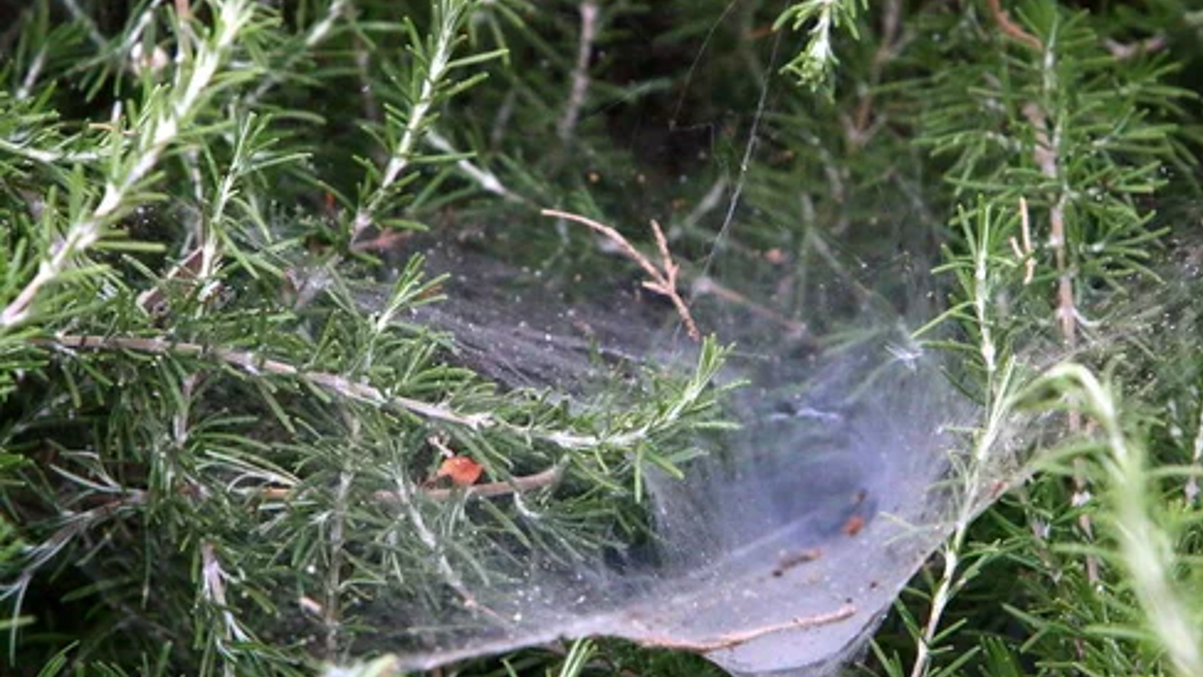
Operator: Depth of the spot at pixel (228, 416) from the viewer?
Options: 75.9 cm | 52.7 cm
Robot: 75.9 cm
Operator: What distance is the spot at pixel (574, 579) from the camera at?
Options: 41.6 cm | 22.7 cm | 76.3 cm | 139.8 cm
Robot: 76.3 cm
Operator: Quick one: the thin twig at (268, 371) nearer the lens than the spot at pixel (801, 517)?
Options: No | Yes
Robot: Yes
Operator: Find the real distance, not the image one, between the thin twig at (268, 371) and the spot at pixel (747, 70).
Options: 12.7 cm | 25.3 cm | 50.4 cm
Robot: 25.3 cm
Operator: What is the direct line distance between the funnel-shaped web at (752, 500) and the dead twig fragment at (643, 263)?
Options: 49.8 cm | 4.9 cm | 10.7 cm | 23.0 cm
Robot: 10.7 cm
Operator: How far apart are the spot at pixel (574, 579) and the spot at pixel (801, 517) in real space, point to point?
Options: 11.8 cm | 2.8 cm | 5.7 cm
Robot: 11.8 cm
